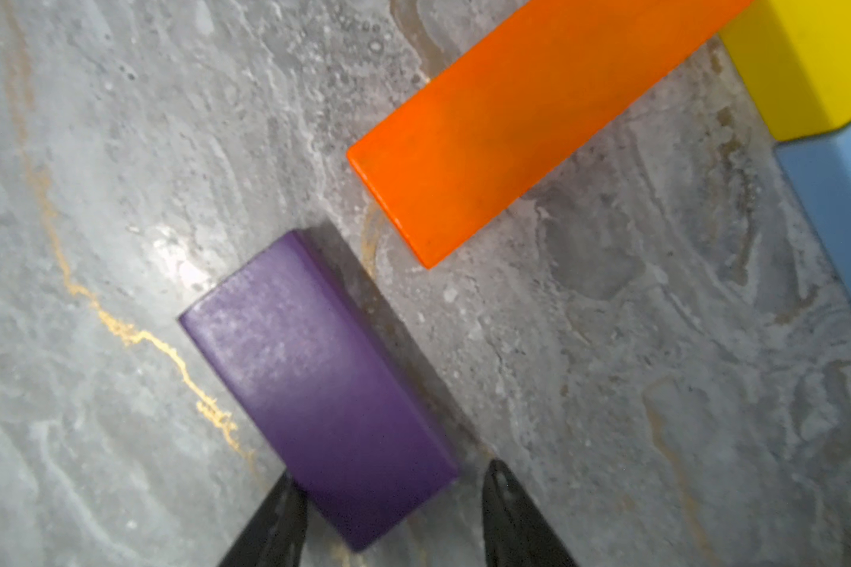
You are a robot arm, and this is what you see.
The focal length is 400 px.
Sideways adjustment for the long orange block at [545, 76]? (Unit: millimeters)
right 29
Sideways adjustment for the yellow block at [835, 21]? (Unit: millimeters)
right 92
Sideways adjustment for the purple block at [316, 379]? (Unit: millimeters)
left 18
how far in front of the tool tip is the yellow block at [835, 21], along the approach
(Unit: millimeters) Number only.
35
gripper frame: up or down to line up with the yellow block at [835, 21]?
up
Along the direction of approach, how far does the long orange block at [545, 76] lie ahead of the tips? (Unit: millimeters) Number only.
27
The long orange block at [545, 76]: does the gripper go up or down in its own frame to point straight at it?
up
